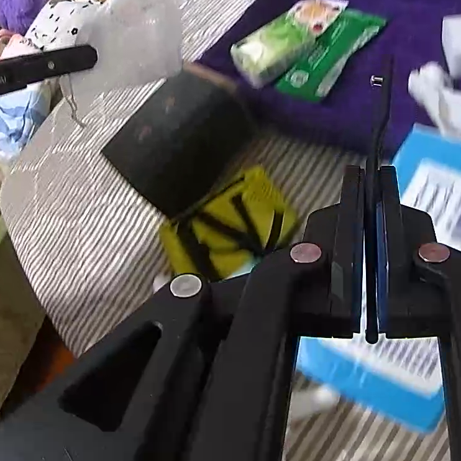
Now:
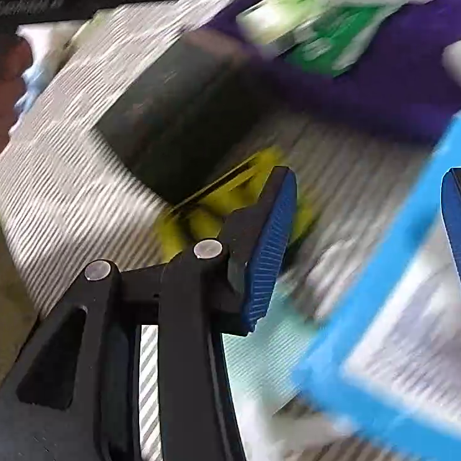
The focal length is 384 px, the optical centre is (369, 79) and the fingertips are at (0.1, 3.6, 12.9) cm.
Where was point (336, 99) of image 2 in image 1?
[315, 120]
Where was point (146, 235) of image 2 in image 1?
[150, 245]
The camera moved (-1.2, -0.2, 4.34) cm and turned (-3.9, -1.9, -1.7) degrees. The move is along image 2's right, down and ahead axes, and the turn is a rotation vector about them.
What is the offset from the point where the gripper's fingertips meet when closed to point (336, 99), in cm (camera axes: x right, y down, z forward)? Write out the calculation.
Match in image 1: (315, 120)
Lens distortion: too large to triangulate
Estimated depth ≈ 24.9 cm
Right of the camera = (x − centre x) × depth / focal length = (336 − 369) × 24.9 / 384 = -2.1 cm
Down from the camera = (y − centre y) × depth / focal length = (99 − 79) × 24.9 / 384 = 1.3 cm
Offset = (right, down, depth) − fingertips = (-2.1, 1.3, 24.9) − (0.1, 3.6, 12.9) = (-2.2, -2.3, 12.0) cm
If I closed now, would that point be between the fingertips? no
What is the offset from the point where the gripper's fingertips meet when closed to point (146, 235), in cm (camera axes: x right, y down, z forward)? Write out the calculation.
Match in image 1: (150, 245)
Lens distortion: too large to triangulate
Estimated depth ≈ 23.7 cm
Right of the camera ≈ -16.9 cm
Down from the camera ≈ 11.9 cm
Offset = (right, down, depth) − fingertips = (-16.9, 11.9, 23.7) − (0.1, 3.6, 12.9) = (-17.0, 8.3, 10.8) cm
If I closed now, would that point be between the fingertips? no
